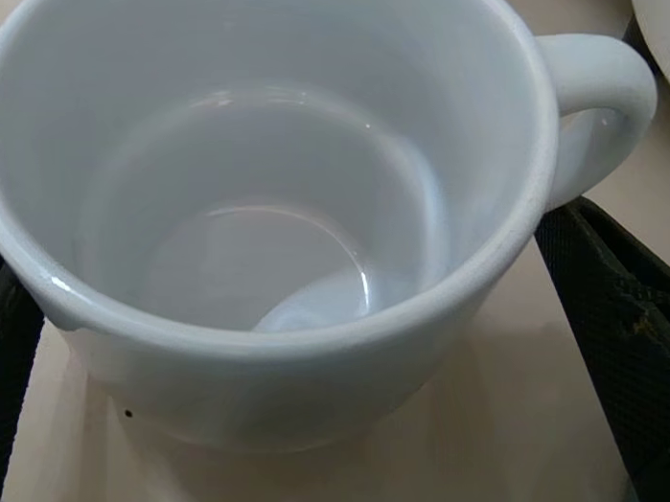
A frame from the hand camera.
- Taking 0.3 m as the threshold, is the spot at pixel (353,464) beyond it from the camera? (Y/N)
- N
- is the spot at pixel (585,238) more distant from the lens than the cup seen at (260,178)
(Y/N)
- N
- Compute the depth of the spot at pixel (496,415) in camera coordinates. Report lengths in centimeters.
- 14.6 cm
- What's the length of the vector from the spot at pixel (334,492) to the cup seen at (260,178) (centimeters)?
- 6.9 cm
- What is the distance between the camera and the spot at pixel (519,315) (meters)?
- 0.160 m
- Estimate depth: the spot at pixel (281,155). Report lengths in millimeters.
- 132 mm
